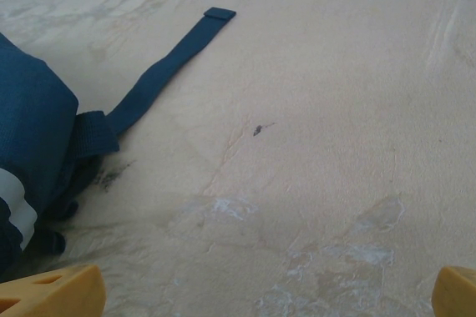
> Do I correct left or right to get aligned with the backpack @ (33,131)?
left
> For alignment with the backpack @ (33,131), how much vertical motion in the tool frame does the gripper need in centimetres?
up by 2.3
> camera to the backpack @ (33,131) distance pls
(Unit: centimetres) Just the number.
14.4
